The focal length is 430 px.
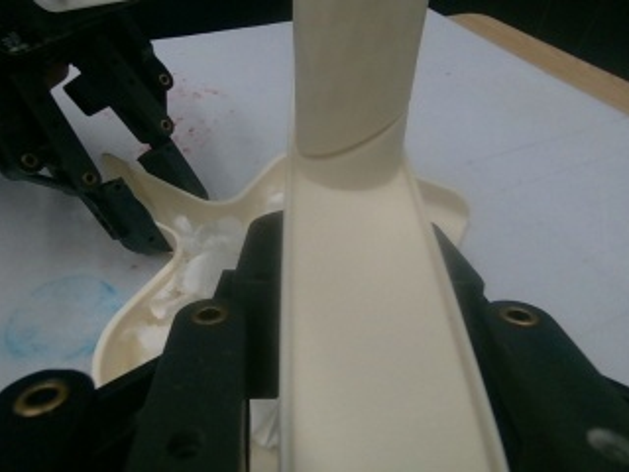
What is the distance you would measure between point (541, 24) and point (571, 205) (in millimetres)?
1206

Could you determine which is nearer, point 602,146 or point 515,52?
point 602,146

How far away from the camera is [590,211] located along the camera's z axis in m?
0.242

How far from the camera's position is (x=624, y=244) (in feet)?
0.734

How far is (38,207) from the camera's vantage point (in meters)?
0.229

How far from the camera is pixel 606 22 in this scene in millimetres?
1198

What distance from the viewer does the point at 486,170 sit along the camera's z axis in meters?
0.267

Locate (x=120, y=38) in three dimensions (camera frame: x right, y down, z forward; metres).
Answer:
(-0.088, -0.090, 0.191)

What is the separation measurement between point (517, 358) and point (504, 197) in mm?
206

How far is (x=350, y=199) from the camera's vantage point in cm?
9.9

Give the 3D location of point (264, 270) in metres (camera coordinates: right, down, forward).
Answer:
(-0.010, 0.007, 0.086)

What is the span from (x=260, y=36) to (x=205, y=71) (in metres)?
0.086

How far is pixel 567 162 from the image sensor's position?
0.276 m

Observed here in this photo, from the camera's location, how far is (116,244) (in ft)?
0.692

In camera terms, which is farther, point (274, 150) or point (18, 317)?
point (274, 150)

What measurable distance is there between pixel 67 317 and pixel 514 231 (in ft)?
0.724

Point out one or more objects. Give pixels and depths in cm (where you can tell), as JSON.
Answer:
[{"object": "dustpan", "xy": [441, 203]}, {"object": "brush handle", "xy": [362, 325], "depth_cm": 7.4}]
